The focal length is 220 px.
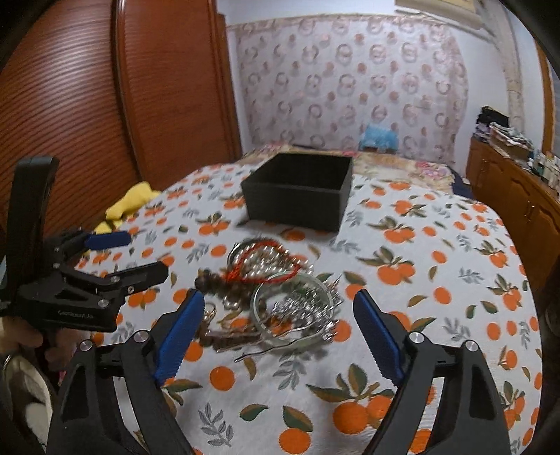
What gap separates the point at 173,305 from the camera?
0.648ft

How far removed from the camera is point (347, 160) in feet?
1.012

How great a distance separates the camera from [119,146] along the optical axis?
689 mm

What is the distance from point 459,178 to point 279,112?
179.4 centimetres

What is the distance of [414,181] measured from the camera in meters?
0.996

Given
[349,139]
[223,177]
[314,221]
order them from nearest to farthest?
[314,221] → [223,177] → [349,139]

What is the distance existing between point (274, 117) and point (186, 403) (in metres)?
2.381

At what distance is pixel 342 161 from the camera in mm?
314

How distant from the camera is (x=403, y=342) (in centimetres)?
6.6

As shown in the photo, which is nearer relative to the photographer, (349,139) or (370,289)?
(370,289)

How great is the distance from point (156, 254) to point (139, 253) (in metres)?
0.036

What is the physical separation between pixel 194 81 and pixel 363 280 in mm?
1297

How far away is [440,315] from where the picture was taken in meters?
0.149

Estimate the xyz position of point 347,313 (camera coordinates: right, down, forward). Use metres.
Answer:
(0.060, 0.067, 0.173)

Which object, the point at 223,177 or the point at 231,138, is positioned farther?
the point at 231,138

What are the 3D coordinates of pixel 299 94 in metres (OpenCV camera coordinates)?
(0.207, -1.406, 1.809)

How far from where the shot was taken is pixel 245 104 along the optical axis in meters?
2.062

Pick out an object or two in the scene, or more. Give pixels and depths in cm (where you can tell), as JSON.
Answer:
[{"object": "thin hairpin", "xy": [266, 350], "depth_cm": 15.6}, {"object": "clear bangle", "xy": [293, 310]}]
